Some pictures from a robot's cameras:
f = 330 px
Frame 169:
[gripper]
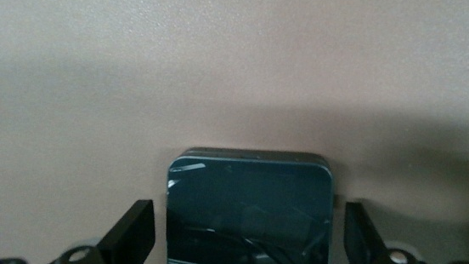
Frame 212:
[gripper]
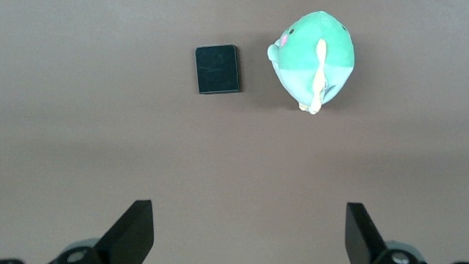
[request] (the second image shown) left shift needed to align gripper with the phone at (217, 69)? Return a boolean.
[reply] True
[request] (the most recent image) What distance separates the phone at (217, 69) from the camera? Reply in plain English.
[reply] From where the picture was taken, the phone at (217, 69) is about 580 millimeters away.
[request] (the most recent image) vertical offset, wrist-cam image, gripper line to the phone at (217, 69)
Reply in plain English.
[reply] In tool coordinates, the vertical delta from the gripper's pointing axis to the phone at (217, 69) is 48 millimeters up.
